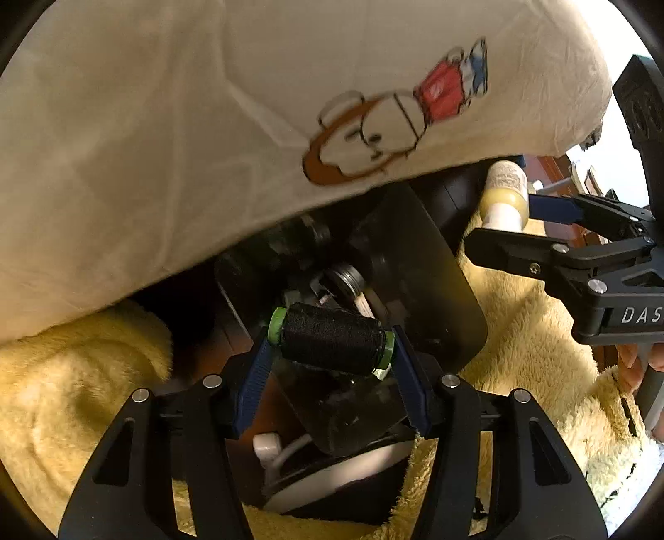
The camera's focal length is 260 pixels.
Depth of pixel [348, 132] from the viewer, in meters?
Approx. 0.114 meters
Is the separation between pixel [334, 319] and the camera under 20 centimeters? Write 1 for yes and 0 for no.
1
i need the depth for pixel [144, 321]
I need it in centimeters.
Approx. 23.3 centimeters
